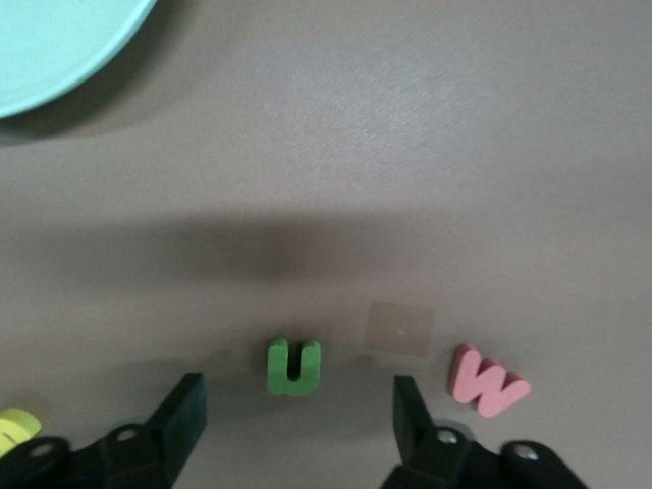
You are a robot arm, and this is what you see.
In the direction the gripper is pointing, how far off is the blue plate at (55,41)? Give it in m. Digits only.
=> 0.010
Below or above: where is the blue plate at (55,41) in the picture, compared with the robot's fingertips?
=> above
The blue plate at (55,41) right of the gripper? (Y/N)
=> N
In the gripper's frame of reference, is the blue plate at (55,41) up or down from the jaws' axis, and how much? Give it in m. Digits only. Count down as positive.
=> -0.142
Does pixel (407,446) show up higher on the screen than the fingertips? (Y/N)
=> N
